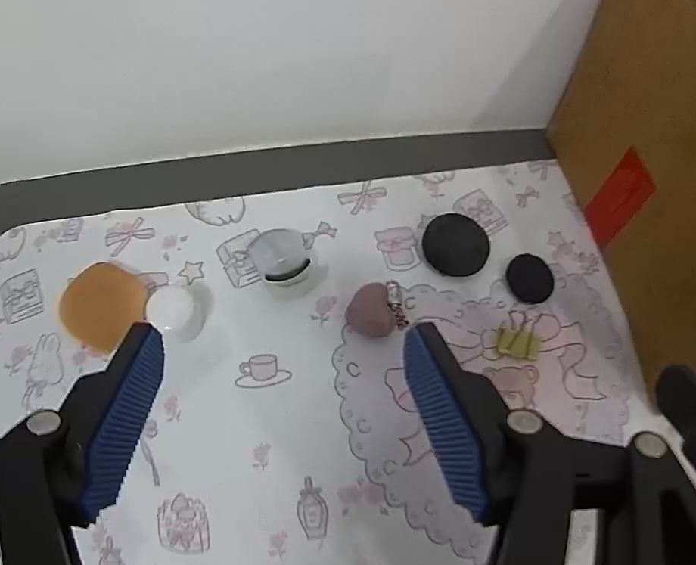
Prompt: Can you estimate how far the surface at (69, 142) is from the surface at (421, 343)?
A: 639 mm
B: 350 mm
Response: B

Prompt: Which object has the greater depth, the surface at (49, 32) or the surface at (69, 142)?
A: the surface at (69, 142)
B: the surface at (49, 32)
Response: A

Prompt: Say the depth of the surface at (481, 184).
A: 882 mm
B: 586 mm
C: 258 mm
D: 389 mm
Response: D

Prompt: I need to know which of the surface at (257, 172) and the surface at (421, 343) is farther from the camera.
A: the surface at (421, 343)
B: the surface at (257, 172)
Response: B

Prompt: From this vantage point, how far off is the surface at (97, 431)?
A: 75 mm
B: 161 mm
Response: A

